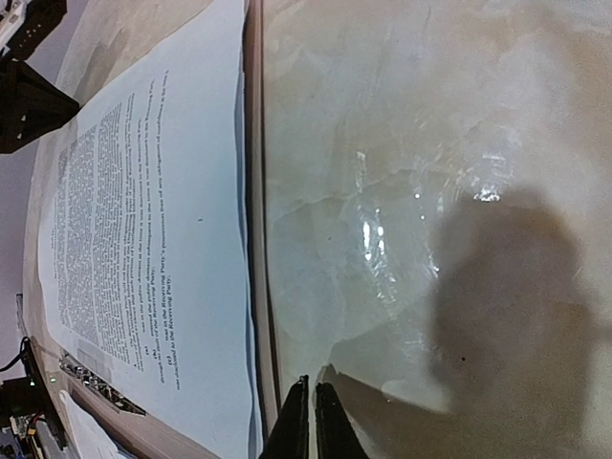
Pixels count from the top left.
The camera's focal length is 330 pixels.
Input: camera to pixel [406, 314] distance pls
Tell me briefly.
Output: I'd say 9 cm.
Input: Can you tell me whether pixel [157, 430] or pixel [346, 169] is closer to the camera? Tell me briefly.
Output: Pixel [346, 169] is in front.
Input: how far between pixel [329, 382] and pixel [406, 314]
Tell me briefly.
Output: It's about 3 cm.
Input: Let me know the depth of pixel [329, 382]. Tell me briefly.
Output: Pixel [329, 382] sits about 9 cm away.
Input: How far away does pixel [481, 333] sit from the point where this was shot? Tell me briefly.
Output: Its depth is about 8 cm.
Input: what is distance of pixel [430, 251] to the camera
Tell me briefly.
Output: Roughly 9 cm.
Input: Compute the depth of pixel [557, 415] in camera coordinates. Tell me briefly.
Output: Looks like 6 cm.
